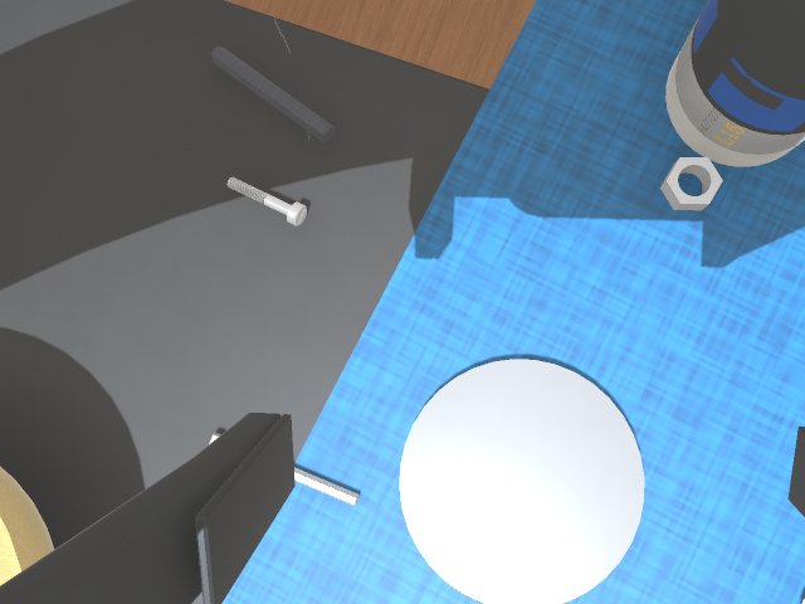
**Question:** what sideways move puts the gripper in line with the bolt located at (279,205)? Report lengths in meters.
**Answer:** 0.099 m left

**Question:** Teleop check: in the wrist view, should I jog up or down to line up with the driver bit located at (273,95), and how far? Report lengths in meters.
**Answer:** 0.088 m up

**Question:** Should the end effector go left or right so it's aligned with the driver bit located at (273,95)?
**Answer:** Left

**Question:** From the tips of the fingers, how far forward along the approach axis is the nut located at (701,173)? Report lengths in meters.
**Answer:** 0.140 m

**Question:** what correction lines the end effector up with the nut located at (701,173)? horizontal and vertical
Report lengths in meters.
**Answer:** 0.076 m right, 0.055 m up

**Question:** Sideways, where's the spot at pixel (89,72) compared to the fingertips? Report lengths in meters.
**Answer:** 0.192 m left

**Question:** need to line the fingers up with the spot at pixel (141,468), which way, left or right?
**Answer:** Left

**Question:** How much further along its pointing direction must the tool tip go to reach the level of the coaster located at (521,483)? Report lengths in meters.
**Answer:** 0.104 m

